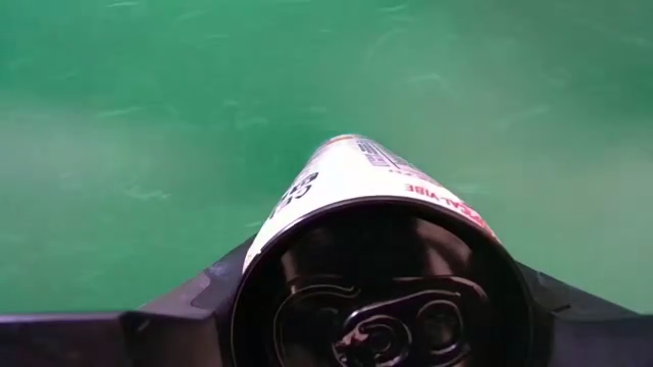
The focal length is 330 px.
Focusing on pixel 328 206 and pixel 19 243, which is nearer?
pixel 328 206

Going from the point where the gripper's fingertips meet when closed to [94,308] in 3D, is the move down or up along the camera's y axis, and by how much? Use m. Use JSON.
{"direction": "down", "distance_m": 0.061}

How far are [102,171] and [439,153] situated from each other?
0.21 m

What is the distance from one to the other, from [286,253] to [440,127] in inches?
6.62

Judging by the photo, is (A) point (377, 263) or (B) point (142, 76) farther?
(B) point (142, 76)

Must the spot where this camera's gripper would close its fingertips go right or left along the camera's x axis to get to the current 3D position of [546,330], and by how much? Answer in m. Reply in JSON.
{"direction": "right", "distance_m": 0.028}

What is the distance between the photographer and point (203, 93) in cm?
19.2

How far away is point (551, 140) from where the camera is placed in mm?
211

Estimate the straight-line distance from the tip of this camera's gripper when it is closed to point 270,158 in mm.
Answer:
110

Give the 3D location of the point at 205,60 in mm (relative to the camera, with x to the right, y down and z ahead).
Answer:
(-71, -73, 189)

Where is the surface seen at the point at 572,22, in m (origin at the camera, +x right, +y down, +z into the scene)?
(0.148, -0.100, 0.198)

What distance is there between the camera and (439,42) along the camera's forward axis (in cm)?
19.7

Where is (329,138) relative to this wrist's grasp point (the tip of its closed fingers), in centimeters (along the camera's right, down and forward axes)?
(-1.0, -4.9, 9.2)

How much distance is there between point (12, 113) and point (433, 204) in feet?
0.80

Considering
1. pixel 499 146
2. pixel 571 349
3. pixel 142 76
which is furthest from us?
pixel 499 146

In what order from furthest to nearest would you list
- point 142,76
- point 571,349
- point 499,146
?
point 499,146 → point 142,76 → point 571,349

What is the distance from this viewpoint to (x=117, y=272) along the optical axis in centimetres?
21.2

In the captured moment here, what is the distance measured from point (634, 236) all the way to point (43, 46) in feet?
1.28

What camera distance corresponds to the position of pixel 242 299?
6.3cm

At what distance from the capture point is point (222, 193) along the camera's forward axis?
20.5 centimetres

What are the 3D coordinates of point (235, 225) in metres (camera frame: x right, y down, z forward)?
(-0.060, 0.025, 0.210)

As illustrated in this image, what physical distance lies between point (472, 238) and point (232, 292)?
49mm

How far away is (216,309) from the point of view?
0.188 feet

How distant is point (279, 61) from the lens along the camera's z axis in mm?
192

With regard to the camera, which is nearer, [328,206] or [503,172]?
[328,206]

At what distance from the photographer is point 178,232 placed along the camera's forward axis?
0.682 feet
